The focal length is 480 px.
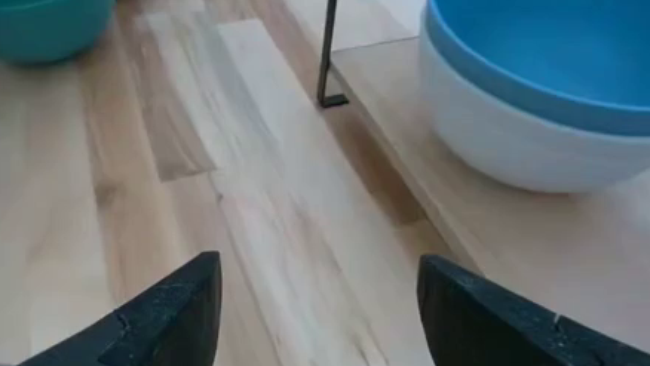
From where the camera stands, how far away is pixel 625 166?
0.244 metres

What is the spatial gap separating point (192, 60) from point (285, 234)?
0.663 ft

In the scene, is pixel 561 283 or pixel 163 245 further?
pixel 163 245

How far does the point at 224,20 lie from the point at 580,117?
34.7 centimetres

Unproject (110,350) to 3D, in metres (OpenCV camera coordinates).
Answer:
(-0.028, 0.022, 0.060)

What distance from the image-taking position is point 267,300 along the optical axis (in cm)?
27.3

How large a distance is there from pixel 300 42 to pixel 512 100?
0.262 metres

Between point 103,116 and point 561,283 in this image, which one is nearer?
point 561,283

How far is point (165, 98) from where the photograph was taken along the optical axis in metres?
0.380

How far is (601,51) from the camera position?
320 mm

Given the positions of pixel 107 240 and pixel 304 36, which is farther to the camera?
pixel 304 36

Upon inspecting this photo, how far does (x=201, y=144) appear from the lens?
1.146ft

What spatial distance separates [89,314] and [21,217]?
9.0 centimetres

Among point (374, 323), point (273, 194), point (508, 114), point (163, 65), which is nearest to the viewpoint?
point (508, 114)

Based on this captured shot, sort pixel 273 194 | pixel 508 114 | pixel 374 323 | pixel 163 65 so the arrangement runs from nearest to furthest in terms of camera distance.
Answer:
1. pixel 508 114
2. pixel 374 323
3. pixel 273 194
4. pixel 163 65

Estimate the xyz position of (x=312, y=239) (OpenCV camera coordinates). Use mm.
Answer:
(-9, 36, 304)

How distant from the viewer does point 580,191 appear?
27.0 centimetres

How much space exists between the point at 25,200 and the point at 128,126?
91 millimetres

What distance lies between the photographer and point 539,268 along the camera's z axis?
0.253 metres

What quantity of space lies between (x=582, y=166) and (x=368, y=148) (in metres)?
0.152

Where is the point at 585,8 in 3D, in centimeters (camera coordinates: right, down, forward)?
(16.1, -10.9, 32.0)

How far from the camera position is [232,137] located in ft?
1.174

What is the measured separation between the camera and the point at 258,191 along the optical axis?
32.5 cm
